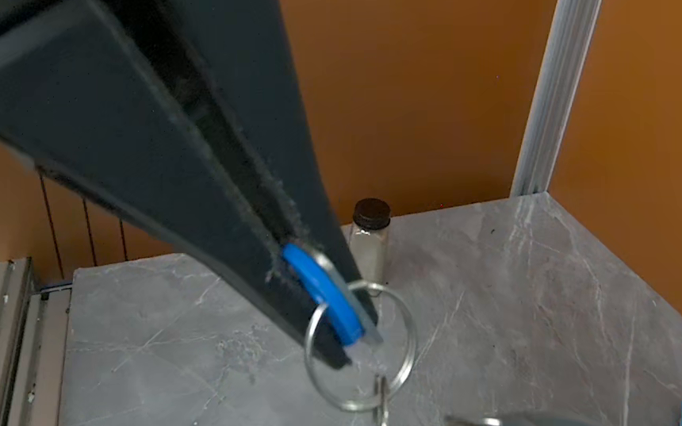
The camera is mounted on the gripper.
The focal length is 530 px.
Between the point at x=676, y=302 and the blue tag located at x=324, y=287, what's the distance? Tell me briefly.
Around 727 millimeters.
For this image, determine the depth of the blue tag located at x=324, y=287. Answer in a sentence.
That's 99 millimeters.
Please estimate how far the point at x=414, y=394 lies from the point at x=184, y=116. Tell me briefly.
Somewhere around 514 millimeters.
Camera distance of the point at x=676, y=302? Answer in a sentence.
It's 671 millimeters away.
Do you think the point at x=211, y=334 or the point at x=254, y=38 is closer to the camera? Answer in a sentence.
The point at x=254, y=38 is nearer.
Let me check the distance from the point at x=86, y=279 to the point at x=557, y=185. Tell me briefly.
Somewhere around 687 millimeters.
